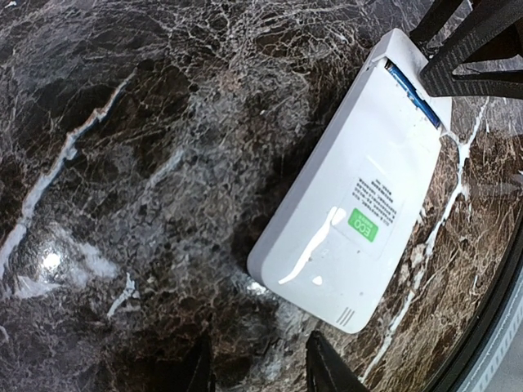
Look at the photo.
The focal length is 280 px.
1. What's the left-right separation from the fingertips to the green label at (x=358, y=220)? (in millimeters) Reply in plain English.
I need to move sideways to line up with the green label at (x=358, y=220), and the move is 35 millimeters right.
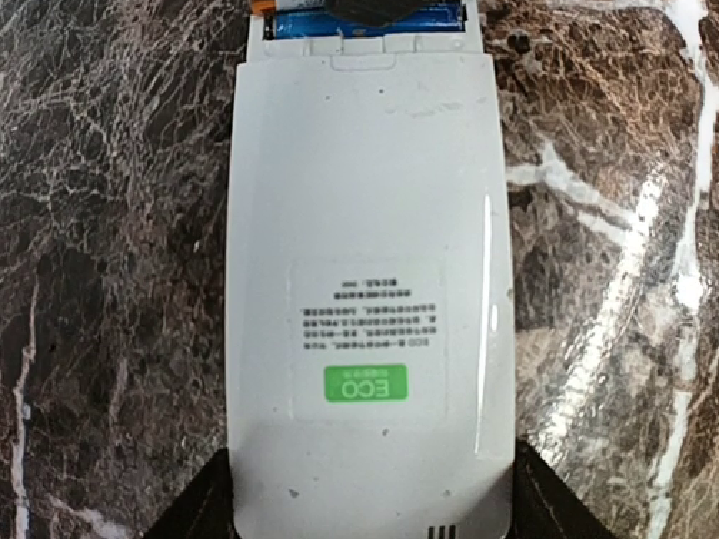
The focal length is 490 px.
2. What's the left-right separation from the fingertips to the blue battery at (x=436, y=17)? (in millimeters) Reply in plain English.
I need to move sideways to line up with the blue battery at (x=436, y=17), and the move is 13 millimeters right.
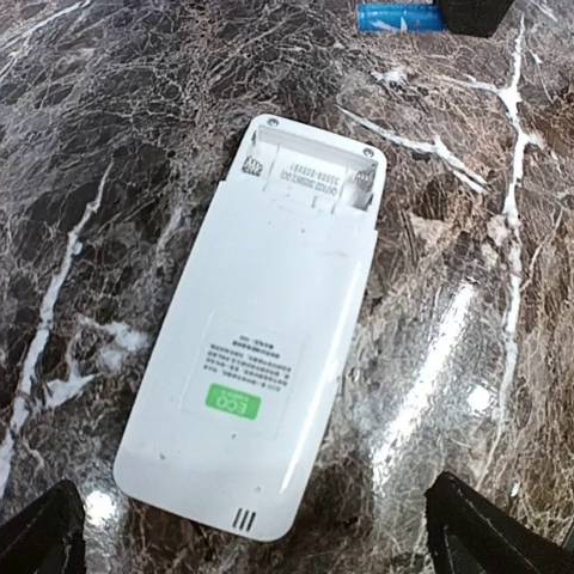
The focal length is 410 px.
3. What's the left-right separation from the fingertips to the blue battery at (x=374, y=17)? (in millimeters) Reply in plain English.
I need to move sideways to line up with the blue battery at (x=374, y=17), and the move is 38 millimeters right.
